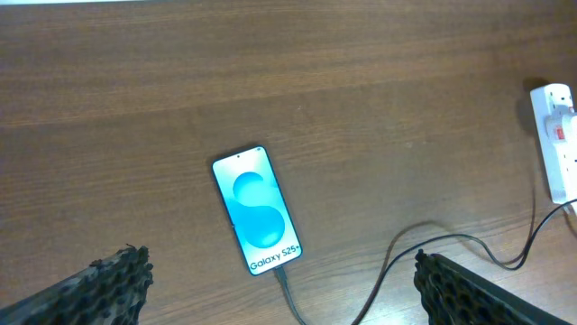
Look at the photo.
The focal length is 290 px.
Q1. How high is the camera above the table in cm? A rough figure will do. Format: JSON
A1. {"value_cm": 40}

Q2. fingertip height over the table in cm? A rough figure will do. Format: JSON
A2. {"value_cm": 30}

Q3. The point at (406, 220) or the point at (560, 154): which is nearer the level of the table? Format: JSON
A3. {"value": "point at (406, 220)"}

